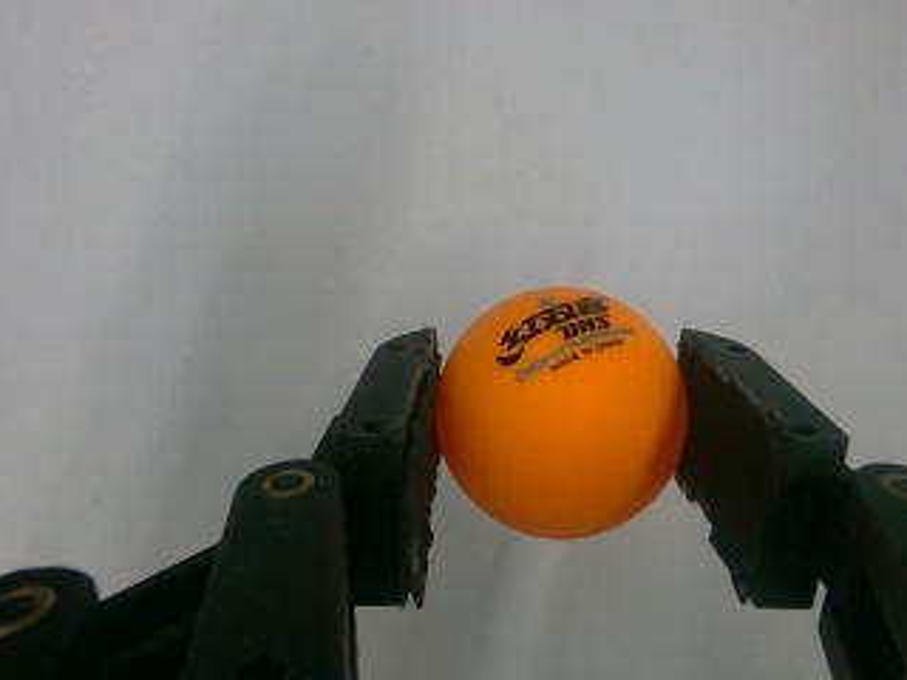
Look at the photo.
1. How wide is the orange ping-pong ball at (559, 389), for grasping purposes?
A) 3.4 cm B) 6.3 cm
A)
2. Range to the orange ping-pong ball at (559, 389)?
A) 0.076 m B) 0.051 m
A)
